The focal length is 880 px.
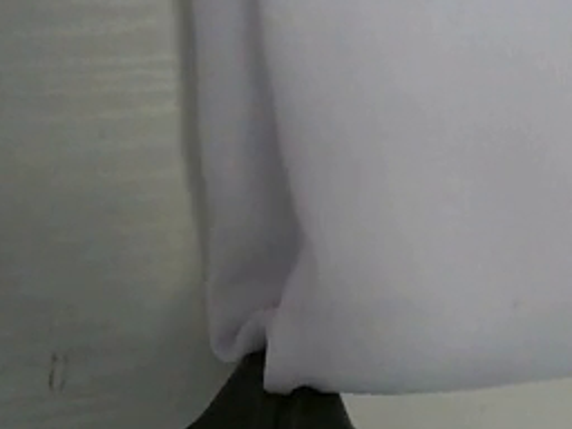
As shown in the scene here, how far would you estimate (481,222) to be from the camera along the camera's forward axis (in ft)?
0.440

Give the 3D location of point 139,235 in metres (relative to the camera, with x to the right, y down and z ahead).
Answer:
(-0.022, 0.003, 0.134)

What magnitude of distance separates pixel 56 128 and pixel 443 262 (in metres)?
0.060

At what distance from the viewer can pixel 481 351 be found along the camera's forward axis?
138mm

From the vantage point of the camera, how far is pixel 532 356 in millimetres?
142

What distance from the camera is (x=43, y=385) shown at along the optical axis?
0.452ft

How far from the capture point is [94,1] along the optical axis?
4.69 inches

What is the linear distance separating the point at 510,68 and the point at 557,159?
0.017 metres

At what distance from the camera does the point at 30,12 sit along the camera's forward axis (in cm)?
11.7

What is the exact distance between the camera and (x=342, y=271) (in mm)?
132

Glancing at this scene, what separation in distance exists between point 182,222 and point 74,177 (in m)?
0.018

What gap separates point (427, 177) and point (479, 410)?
6.4cm

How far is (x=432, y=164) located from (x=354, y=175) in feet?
0.040

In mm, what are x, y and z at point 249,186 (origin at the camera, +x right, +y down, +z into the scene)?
(-5, -4, 132)

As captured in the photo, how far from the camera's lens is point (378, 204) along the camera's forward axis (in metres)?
0.130

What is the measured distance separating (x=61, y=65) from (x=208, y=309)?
4.4 cm

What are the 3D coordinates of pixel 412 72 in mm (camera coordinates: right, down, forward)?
(18, -20, 127)

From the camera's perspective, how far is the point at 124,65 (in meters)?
0.123
